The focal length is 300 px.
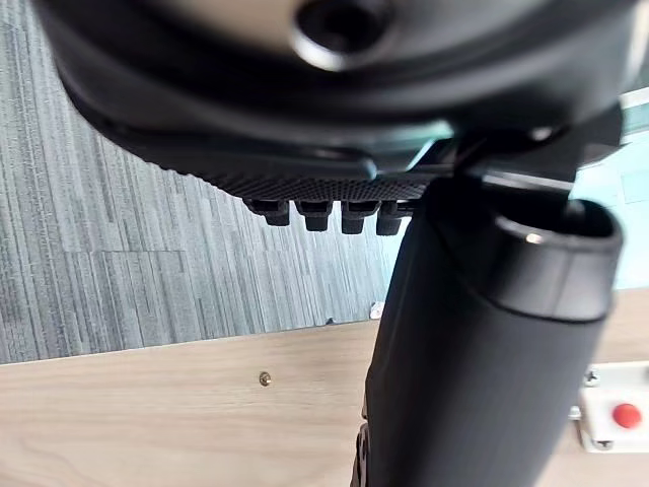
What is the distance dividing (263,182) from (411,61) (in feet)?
0.129

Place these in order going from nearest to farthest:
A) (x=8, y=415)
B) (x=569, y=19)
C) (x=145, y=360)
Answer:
(x=569, y=19) < (x=145, y=360) < (x=8, y=415)

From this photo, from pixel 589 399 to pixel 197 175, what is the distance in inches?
6.60

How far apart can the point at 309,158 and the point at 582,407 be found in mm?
153

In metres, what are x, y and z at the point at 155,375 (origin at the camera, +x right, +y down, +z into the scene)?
(-0.138, 0.089, 0.230)

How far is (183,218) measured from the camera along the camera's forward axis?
3.323ft

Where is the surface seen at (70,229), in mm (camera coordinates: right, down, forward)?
(-636, -71, 719)

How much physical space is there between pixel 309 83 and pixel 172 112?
2.2cm

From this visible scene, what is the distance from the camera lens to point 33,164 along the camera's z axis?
2.212 feet

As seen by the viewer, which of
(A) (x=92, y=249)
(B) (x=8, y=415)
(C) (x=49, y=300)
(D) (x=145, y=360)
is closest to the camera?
(D) (x=145, y=360)

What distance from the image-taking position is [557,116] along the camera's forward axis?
0.046 meters

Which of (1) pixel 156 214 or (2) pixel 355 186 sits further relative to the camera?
(1) pixel 156 214

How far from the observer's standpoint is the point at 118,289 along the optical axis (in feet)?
2.590

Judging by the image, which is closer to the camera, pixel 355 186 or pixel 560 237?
pixel 560 237

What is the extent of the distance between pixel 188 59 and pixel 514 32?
0.044 meters

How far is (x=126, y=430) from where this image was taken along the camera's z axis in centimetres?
23.2

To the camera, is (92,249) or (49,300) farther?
(92,249)

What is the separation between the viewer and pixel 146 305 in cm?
85.1

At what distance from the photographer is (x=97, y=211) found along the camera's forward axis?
2.553ft

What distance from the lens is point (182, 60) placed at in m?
0.043

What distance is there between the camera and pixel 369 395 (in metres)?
0.071

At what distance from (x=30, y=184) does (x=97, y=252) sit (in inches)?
7.73

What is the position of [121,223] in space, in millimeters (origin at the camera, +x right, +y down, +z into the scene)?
(-588, -97, 825)
